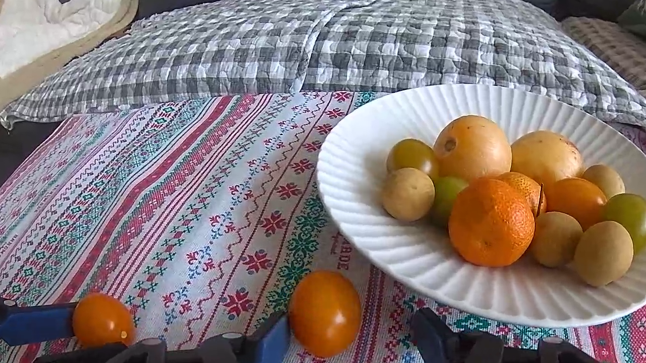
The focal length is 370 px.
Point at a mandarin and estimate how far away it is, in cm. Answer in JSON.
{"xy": [492, 222], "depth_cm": 13.8}
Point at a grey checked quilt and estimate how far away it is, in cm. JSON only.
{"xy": [354, 38], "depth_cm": 33.2}
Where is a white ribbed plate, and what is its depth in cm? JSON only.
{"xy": [368, 244], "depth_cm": 14.7}
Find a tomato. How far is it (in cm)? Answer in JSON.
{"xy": [104, 318], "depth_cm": 13.9}
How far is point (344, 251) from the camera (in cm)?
19.5
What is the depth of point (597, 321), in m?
0.11
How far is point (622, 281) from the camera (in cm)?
12.7
